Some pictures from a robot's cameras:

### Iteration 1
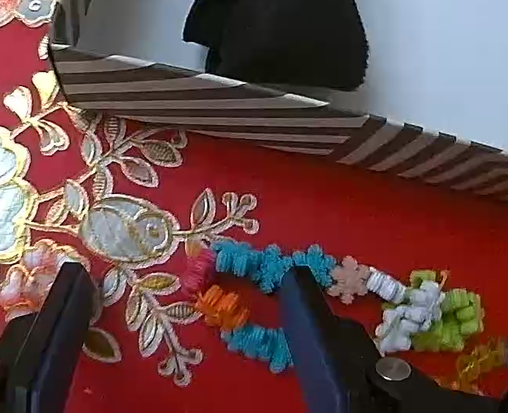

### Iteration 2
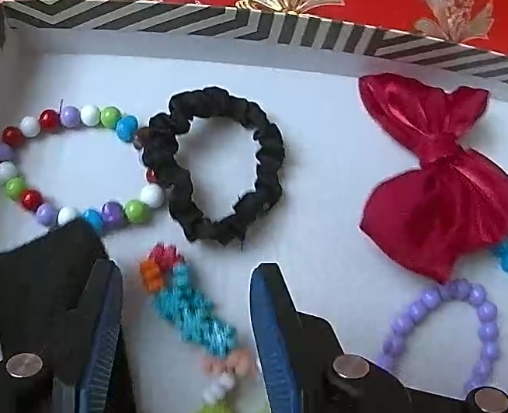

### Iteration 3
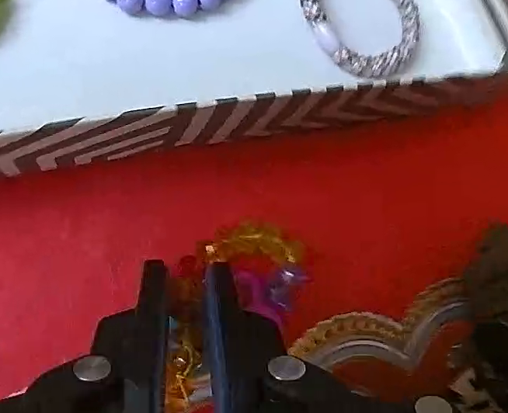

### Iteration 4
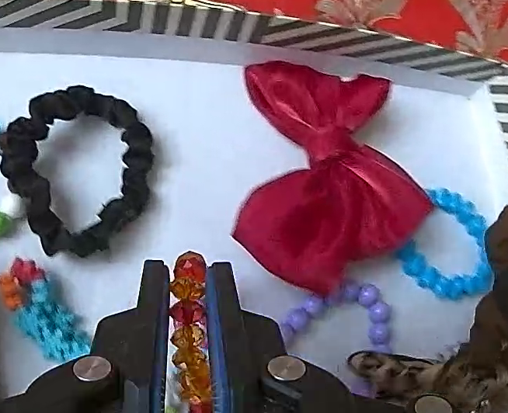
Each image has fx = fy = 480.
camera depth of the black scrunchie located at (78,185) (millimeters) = 181
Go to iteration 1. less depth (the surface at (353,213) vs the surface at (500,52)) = surface at (353,213)
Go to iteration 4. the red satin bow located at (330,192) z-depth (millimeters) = 192
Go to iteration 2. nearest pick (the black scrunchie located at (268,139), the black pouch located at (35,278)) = black pouch
